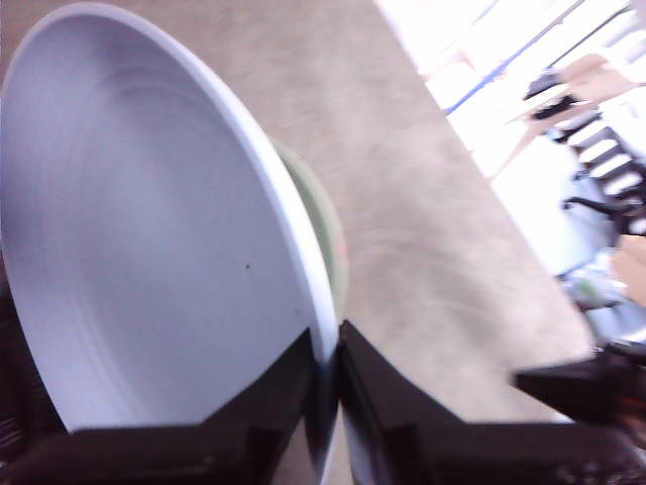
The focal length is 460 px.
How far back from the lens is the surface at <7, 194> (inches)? About 7.6 in
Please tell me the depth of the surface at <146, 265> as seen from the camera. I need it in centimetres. About 18.2 cm
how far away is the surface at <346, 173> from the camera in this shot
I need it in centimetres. About 61.6 cm
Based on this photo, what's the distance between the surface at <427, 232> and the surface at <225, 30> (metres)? About 0.386 m
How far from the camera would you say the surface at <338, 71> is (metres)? About 0.699 m
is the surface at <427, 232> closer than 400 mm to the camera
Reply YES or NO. NO
